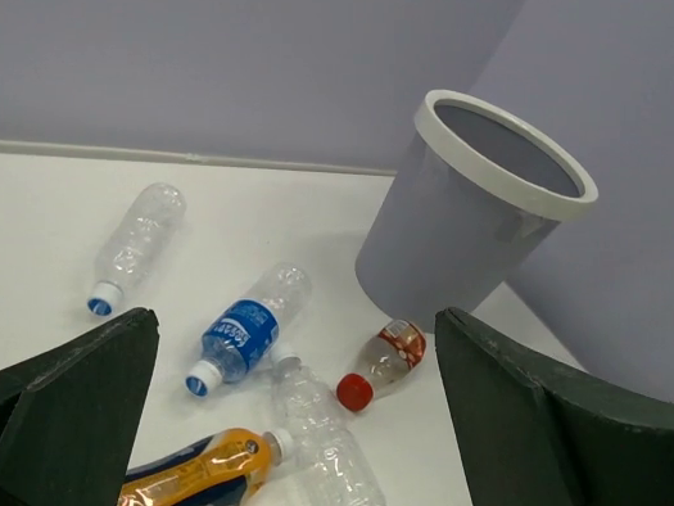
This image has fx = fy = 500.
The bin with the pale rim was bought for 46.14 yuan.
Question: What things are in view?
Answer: Five plastic bottles, a bin, a white surface, grey walls and gripper fingers

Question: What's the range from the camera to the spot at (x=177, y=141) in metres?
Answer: 0.823m

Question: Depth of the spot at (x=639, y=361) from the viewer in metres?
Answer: 0.820m

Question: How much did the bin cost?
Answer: The bin cost 46.14 yuan.

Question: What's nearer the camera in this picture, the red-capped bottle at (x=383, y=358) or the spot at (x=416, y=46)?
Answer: the red-capped bottle at (x=383, y=358)

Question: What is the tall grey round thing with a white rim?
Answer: A waste bin

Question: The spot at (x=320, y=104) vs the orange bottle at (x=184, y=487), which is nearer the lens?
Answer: the orange bottle at (x=184, y=487)

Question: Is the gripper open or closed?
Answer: The gripper is open.

